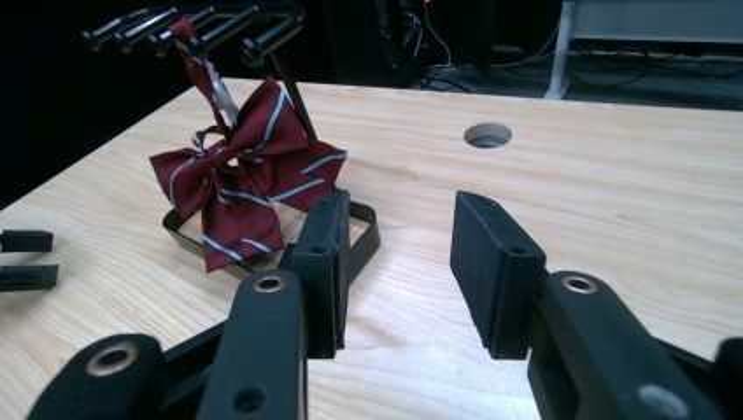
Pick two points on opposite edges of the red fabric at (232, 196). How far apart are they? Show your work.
Actual span ≈ 15.3 cm
Opposite edges: (209, 270), (270, 79)
Span in the image = √((270 − 209)² + (270 − 79)²) = 201 px
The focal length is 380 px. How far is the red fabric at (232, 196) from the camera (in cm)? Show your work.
Depth = focal length × actual span / span in the image = 380 × 15.3 / 201 = 28.9 cm
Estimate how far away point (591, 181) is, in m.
0.33
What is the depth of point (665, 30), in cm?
125.9
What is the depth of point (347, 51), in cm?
155.2
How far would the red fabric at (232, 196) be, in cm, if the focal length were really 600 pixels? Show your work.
Depth = focal length × actual span / span in the image = 600 × 15.3 / 201 = 45.7 cm
